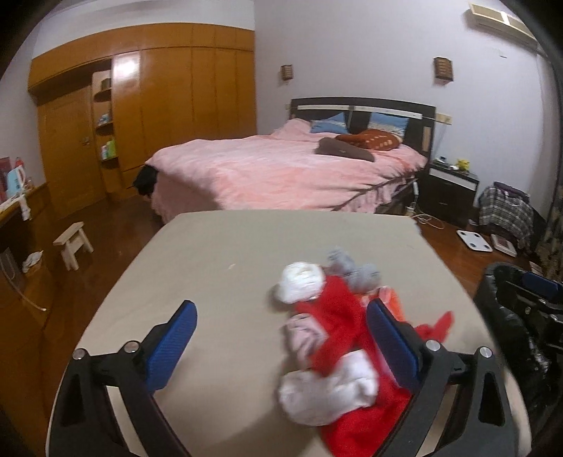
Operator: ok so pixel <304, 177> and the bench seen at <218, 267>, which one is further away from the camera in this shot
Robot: Pixel <304, 177>.
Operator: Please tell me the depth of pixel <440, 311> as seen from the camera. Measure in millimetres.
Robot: About 222 millimetres.
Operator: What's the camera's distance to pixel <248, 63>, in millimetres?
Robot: About 2660 millimetres.
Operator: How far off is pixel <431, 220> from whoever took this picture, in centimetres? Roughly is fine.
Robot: About 154 centimetres.
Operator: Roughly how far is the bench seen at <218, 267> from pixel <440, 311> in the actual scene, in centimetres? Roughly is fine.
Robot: About 33 centimetres.
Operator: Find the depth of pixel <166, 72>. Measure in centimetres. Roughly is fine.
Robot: About 193 centimetres.
